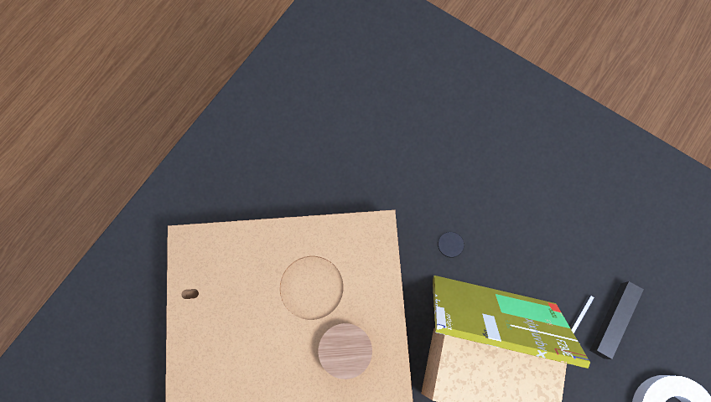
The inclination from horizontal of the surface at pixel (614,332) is 0 degrees.
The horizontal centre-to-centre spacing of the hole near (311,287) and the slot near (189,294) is 10.4 cm.
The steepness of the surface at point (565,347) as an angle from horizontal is 61 degrees.
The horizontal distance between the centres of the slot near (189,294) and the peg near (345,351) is 14.2 cm.
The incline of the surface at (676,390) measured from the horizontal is 0 degrees.
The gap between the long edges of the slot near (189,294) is 0.8 cm.
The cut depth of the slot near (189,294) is 1.5 cm.
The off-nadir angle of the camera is 15 degrees.
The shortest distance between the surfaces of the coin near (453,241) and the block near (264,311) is 4.3 cm.
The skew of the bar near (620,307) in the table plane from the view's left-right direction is 60 degrees.
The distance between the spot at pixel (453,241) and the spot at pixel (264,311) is 19.1 cm.
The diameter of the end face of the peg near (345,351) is 4.4 cm.
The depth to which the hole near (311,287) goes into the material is 0.4 cm.
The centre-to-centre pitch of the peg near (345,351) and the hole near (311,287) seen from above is 6.1 cm.
